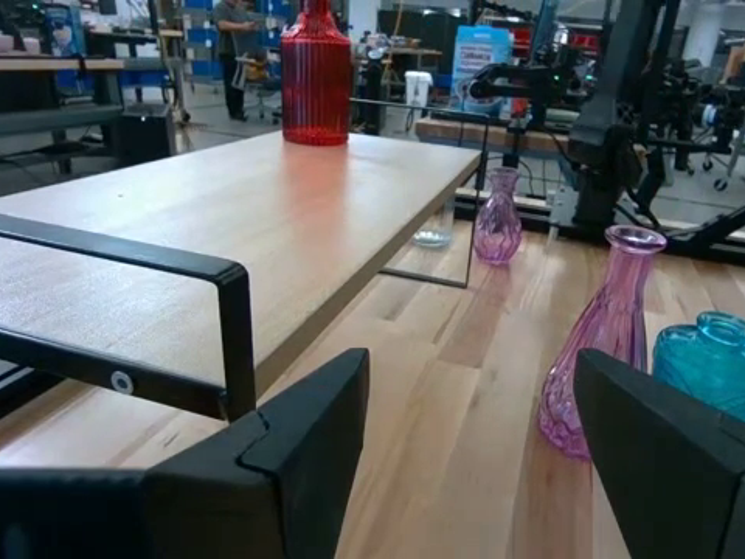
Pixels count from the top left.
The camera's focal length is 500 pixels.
how much do i slide the jaws over and up or down so they're lined up on the red vase @ (314, 44)
Give it in cm. Answer: left: 10.9, then up: 10.0
Check whether the pink vase @ (607, 331) lies right of the TCP. Answer: Yes
Depth to the red vase @ (314, 44), please. Give it in cm. Answer: 40.9
Find: distance between gripper tips and the small blue vase @ (711, 362). Give it in cm. Answer: 23.5
